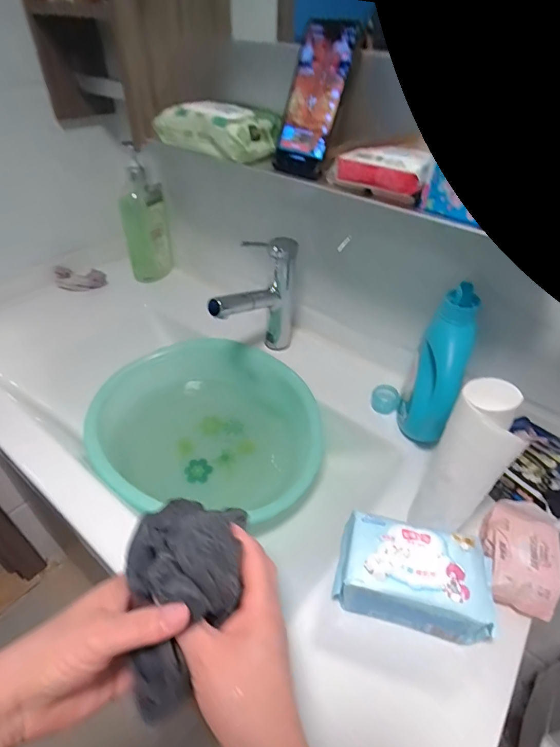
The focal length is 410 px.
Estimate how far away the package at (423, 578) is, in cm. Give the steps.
Opposite edges: (337, 568), (494, 605)
True span across the line of sight ≈ 16.7 cm
Span in the image = sqrt((494 - 337)^2 + (605 - 568)^2) = 161 px
Depth = focal length * true span / span in the image = 410 * 16.7 / 161 = 42.5 cm
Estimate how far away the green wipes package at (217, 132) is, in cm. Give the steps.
Opposite edges: (154, 118), (276, 142)
True span across the line of sight ≈ 18.2 cm
Span in the image = sqrt((276 - 154)^2 + (142 - 118)^2) = 124 px
Depth = focal length * true span / span in the image = 410 * 18.2 / 124 = 60.2 cm
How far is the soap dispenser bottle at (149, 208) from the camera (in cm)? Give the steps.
Opposite edges: (133, 151), (158, 280)
True span across the line of sight ≈ 28.5 cm
Span in the image = sqrt((158 - 133)^2 + (280 - 151)^2) = 131 px
Depth = focal length * true span / span in the image = 410 * 28.5 / 131 = 89.2 cm
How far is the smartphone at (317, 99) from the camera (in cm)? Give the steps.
Opposite edges: (339, 19), (291, 175)
True span across the line of sight ≈ 20.3 cm
Span in the image = sqrt((339 - 291)^2 + (175 - 19)^2) = 163 px
Depth = focal length * true span / span in the image = 410 * 20.3 / 163 = 51.1 cm
